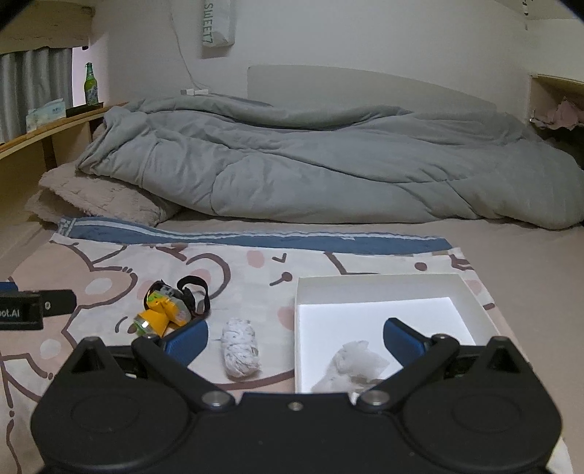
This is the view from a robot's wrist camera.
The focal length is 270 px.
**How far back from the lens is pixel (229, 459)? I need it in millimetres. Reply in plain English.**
Pixel (229, 459) sits about 38 mm away.

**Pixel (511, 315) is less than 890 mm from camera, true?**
yes

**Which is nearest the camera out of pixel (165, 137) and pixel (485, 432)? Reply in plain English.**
It looks like pixel (485, 432) is nearer.

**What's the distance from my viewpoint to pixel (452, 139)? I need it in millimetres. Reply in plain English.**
The depth is 797 mm.

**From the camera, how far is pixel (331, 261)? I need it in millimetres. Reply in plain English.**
I'd say 481 mm.

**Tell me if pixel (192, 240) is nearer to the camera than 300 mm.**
no

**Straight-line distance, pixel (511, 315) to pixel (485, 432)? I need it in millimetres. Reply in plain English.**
About 504 mm apart.

